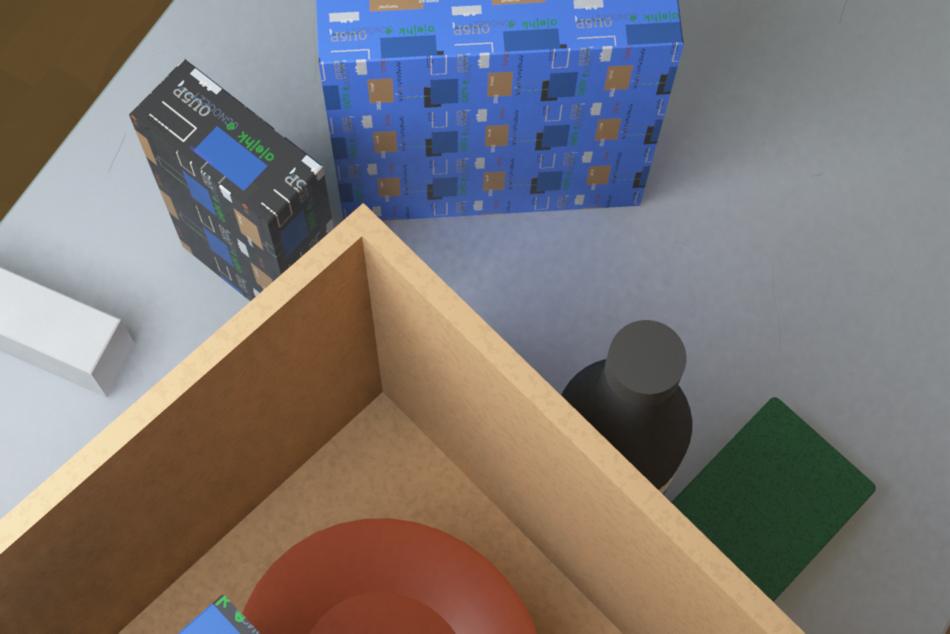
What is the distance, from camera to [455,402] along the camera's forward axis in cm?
75.6

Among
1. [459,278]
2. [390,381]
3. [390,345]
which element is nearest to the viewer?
[390,345]

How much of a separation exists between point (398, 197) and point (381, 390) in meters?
0.10

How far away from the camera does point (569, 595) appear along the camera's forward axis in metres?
0.84

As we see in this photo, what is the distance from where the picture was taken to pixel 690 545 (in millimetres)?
632

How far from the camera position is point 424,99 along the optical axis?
777mm

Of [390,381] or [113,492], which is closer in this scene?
[113,492]

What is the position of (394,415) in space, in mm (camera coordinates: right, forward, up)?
(-42, 872, -51)

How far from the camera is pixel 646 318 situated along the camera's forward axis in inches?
35.22

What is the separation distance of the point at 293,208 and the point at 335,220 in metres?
0.16

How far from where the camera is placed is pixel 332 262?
667mm

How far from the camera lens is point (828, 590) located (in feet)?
2.78

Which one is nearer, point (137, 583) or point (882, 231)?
point (137, 583)

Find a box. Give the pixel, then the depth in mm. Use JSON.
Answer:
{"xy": [494, 102], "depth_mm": 785}

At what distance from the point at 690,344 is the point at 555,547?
0.475 feet

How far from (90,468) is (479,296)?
12.07 inches

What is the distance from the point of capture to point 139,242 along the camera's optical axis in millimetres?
905

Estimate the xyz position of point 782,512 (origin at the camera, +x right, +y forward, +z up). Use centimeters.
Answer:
(15.3, 83.4, -9.7)
